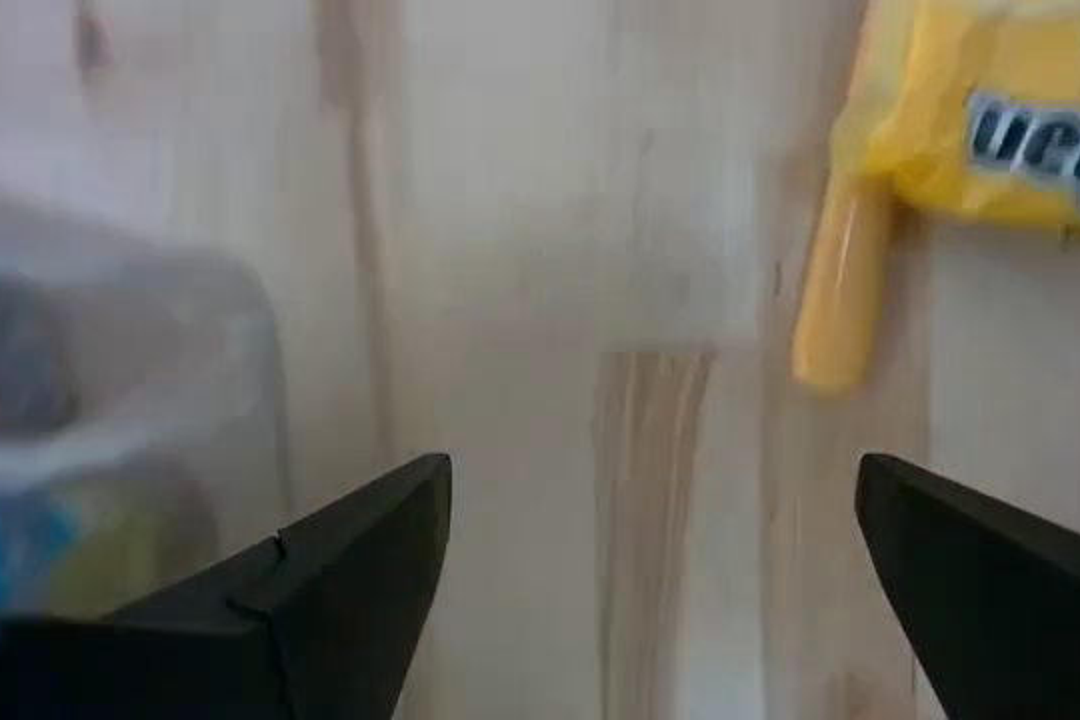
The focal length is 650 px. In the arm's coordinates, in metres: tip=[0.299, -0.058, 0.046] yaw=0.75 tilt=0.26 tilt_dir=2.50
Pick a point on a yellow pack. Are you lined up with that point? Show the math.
Yellow pack: at (1037, 117)
Spot straight below the gripper: (650, 418)
Error right in the picture ≈ 0.077 m
Error up in the picture ≈ 0.066 m
Picture right, in the arm's axes = (cos(yaw), sin(yaw)) = (cos(0.75), sin(0.75)) = (0.732, 0.682)
Picture up, in the arm's axes = (-sin(yaw), cos(yaw)) = (-0.682, 0.732)
Move = error right × picture right + error up × picture up = 0.077 × (0.732, 0.682) + 0.066 × (-0.682, 0.732) = (0.011, 0.101) m
Goal = tip + move = (0.299, -0.058) + (0.011, 0.101) = (0.310, 0.043) m
Length of the move = √(0.011² + 0.101²) = 0.102 m
Lined up (within 0.02 m)? 0.102 ≥ 0.02, so no
